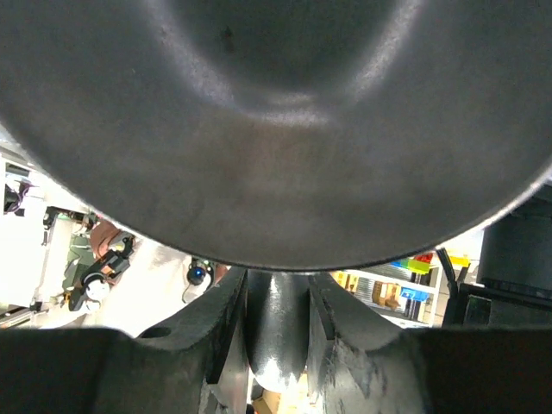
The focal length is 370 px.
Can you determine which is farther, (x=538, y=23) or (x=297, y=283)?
(x=297, y=283)

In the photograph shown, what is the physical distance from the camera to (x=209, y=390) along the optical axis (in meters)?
0.074

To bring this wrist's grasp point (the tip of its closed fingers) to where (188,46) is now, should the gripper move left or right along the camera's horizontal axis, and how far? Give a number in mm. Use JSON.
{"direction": "left", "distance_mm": 22}

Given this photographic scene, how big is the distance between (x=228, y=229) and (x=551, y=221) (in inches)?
10.14

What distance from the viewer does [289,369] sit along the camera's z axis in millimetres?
109

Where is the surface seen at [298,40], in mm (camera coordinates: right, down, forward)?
(6, -42, 94)

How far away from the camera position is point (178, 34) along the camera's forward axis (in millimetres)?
89

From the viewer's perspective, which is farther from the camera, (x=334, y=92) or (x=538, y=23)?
(x=334, y=92)

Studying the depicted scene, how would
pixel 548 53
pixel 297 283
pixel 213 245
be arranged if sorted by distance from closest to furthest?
pixel 548 53, pixel 213 245, pixel 297 283

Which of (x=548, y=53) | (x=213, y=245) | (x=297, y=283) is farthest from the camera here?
(x=297, y=283)

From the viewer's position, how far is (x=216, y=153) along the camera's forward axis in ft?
0.308

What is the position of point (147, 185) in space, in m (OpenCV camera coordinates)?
(-0.028, -0.005, 0.082)

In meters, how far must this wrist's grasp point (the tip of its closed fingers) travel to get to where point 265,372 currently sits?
0.049

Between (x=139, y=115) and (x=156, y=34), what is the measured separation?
19 mm

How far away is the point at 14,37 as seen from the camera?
0.061 m

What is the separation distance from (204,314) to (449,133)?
0.218 ft

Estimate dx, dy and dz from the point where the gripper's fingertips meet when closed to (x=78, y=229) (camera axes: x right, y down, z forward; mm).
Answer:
(-501, 38, 798)

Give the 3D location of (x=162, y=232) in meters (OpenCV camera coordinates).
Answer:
(-0.024, 0.005, 0.079)

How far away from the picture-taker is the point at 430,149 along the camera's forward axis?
8.1 centimetres

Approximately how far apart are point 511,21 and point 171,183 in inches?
2.96

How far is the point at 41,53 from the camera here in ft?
0.217

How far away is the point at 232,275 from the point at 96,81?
63 mm

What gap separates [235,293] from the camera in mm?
102

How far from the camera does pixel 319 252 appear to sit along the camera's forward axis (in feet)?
0.272

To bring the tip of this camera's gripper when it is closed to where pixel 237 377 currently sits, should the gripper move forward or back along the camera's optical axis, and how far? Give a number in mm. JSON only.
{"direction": "back", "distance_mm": 53}
